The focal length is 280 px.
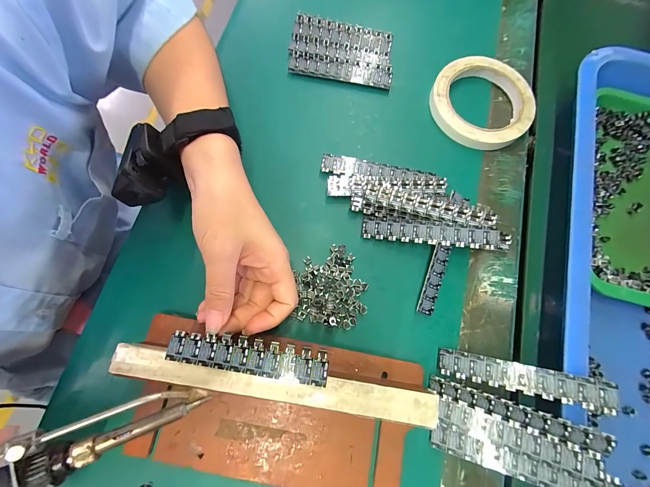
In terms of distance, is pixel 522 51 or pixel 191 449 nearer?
pixel 191 449

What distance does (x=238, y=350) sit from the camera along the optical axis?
0.191m

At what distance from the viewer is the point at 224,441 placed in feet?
0.675

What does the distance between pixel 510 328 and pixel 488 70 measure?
0.266 m

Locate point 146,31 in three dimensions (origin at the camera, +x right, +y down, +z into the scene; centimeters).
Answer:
(-14.1, -16.7, 22.1)

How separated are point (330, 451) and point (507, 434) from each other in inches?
4.92

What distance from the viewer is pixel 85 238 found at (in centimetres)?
24.9

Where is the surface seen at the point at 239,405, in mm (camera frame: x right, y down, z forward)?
(-64, 122, 211)

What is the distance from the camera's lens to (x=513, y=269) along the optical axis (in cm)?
25.5

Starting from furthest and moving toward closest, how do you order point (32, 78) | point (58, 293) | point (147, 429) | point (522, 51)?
1. point (522, 51)
2. point (58, 293)
3. point (32, 78)
4. point (147, 429)

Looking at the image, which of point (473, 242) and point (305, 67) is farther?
point (305, 67)

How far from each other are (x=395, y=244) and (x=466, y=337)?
0.099m

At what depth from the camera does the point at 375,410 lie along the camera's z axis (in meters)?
0.184

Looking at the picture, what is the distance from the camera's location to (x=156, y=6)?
21.8 centimetres

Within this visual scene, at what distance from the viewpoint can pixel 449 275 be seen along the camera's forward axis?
0.810 ft

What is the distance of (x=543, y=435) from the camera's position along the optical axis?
0.189m

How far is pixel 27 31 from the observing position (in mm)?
169

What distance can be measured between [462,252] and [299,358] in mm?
171

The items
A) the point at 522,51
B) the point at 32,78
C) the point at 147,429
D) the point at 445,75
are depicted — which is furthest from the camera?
the point at 522,51

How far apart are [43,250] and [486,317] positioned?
0.358 m

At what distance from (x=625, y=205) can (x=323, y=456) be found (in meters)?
0.354

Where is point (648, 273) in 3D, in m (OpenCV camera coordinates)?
(0.290, 0.027, 0.251)

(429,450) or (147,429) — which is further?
(429,450)
